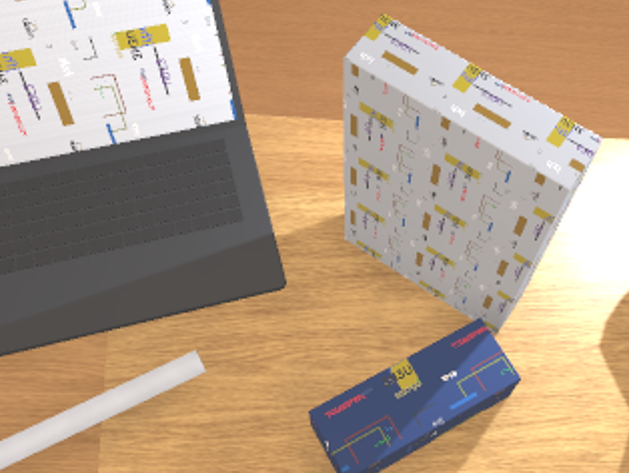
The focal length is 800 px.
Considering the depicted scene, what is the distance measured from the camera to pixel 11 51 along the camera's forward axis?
2.880 ft

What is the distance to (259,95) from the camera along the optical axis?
5.785 feet

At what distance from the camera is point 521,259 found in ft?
2.28

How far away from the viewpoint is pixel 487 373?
0.77m
